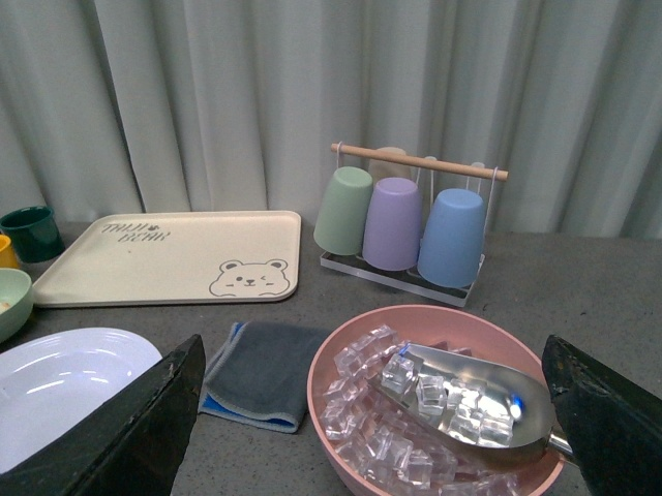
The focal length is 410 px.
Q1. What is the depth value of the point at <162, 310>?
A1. Looks like 22.2in.

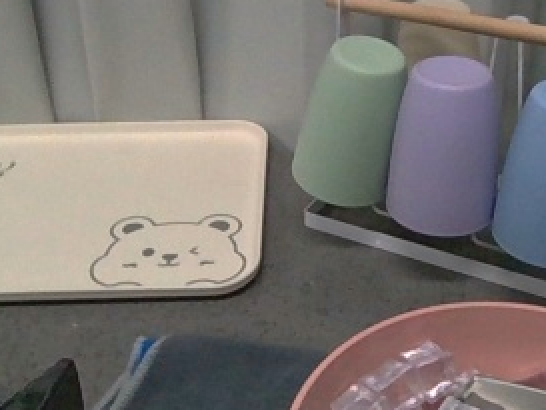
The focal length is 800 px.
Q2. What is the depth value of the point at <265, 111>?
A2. Looks like 30.8in.

